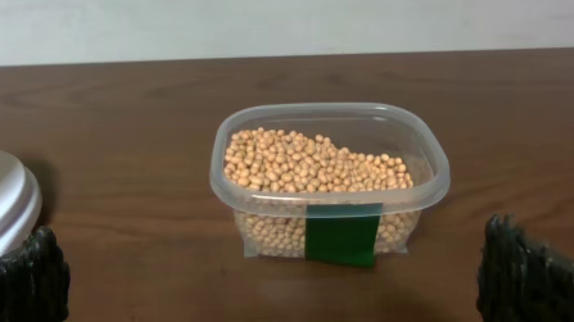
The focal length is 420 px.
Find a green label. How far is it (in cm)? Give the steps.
Pixel: (340, 237)
Edges: (306, 235), (375, 235)
Size in pixels = 375 - 306 = 69 px
Real size ≈ 4.4 cm
Depth = focal length · real size / size in pixels = 420 · 4.4 / 69 = 26.8 cm
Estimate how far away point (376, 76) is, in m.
0.55
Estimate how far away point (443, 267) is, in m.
0.29
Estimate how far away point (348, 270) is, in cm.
28.9
